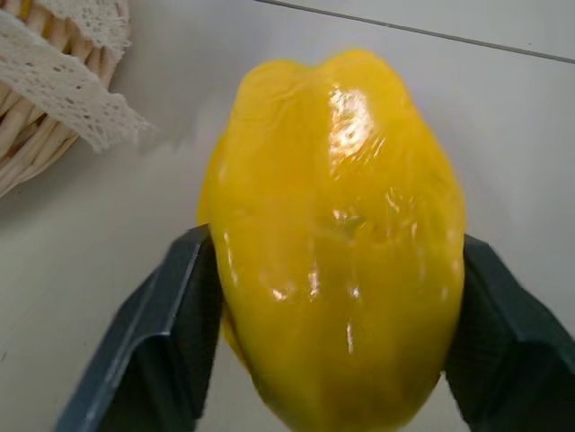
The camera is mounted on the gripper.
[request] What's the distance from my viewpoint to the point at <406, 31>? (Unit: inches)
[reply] 6.5 in
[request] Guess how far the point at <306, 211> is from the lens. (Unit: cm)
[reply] 6.6 cm
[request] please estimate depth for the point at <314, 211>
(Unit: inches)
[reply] 2.6 in
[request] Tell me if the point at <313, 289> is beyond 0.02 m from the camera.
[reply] yes
